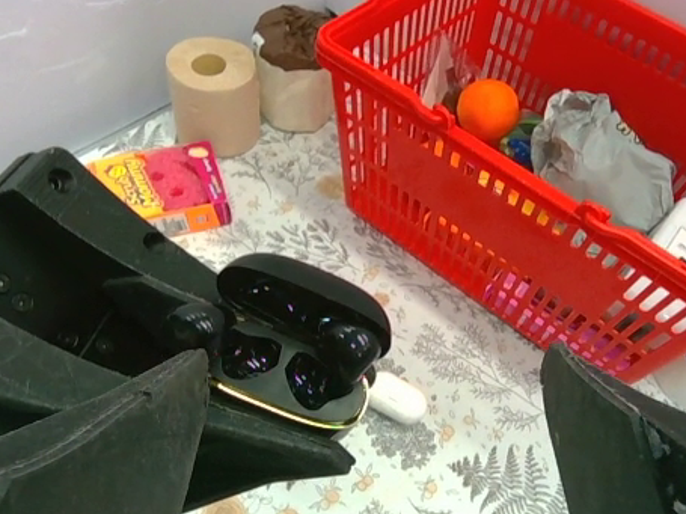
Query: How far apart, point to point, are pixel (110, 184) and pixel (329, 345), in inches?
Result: ~23.5 inches.
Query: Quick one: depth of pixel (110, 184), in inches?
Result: ~27.3 inches.
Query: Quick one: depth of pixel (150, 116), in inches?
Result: ~33.2 inches.
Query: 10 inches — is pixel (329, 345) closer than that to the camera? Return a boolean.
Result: True
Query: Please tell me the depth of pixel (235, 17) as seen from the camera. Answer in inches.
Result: ~34.7 inches.
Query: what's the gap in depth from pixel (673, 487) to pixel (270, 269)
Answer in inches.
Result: ~3.5 inches.
